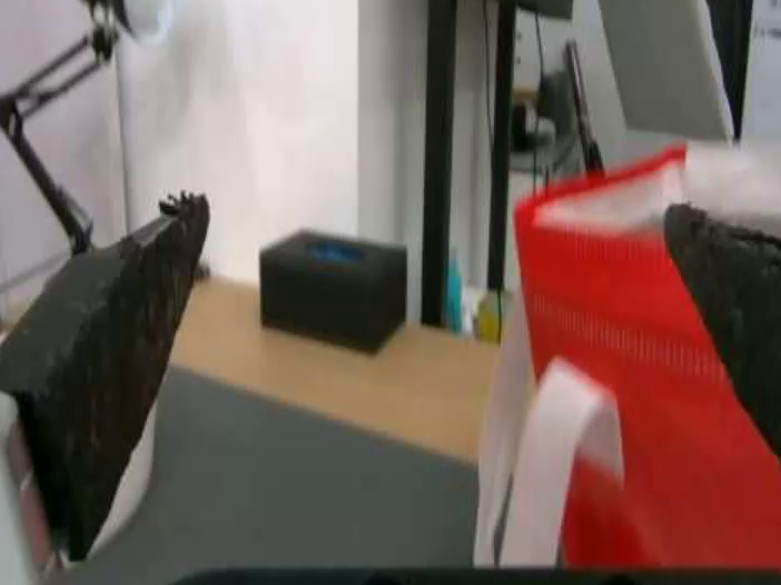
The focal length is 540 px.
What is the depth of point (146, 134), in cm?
107.3
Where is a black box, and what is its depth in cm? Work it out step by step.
Location: (329, 288)
Opposite edges: (260, 278), (405, 303)
Apparent span = sqrt((405 - 260)^2 + (303 - 278)^2) = 147 px
Physical span ≈ 22.5 cm
Distance from the camera = focal length * physical span / apparent span = 540 * 22.5 / 147 = 82.7 cm
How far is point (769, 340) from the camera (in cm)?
9.2
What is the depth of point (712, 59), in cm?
152.0
